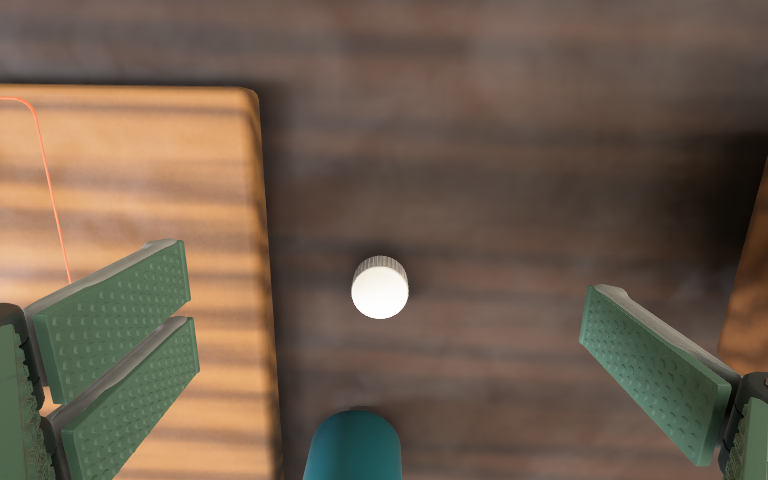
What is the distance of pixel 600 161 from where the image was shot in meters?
0.211

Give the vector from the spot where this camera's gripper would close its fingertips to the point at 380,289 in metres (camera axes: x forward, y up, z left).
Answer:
(0.039, 0.004, 0.003)

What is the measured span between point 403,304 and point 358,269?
0.031m

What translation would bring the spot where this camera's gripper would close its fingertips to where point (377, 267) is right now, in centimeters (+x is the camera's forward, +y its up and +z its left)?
(3.5, 1.6, 0.5)

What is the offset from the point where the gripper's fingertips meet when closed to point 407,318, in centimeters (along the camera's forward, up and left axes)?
(6.3, -1.5, -1.2)

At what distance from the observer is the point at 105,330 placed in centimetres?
12.1

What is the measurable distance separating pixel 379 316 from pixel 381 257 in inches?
1.24

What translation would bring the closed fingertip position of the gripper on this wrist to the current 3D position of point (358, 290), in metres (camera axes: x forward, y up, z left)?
(0.039, 0.004, 0.015)

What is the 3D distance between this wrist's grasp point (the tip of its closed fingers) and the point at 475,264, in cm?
7.5

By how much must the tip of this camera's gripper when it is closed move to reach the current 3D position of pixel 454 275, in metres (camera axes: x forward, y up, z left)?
(0.055, 0.010, -0.038)

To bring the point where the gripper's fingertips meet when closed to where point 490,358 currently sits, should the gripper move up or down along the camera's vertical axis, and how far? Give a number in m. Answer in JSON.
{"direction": "down", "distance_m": 0.040}

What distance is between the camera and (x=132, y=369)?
0.137 meters

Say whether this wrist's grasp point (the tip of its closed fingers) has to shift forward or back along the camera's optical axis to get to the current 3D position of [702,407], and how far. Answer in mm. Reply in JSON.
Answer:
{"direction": "back", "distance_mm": 63}

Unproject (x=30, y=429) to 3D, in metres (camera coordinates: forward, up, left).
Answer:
(0.068, -0.032, 0.059)

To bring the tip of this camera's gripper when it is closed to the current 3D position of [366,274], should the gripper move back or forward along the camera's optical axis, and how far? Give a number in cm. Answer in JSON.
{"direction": "forward", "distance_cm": 3.6}

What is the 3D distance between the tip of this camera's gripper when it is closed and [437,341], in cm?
7.9

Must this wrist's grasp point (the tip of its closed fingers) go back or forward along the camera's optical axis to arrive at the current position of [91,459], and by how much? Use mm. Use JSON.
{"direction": "back", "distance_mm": 58}

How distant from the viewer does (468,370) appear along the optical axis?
0.245m

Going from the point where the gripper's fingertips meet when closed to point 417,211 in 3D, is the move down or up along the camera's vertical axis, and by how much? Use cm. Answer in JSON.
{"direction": "up", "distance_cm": 4.5}

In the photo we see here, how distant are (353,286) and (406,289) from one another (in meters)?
0.027
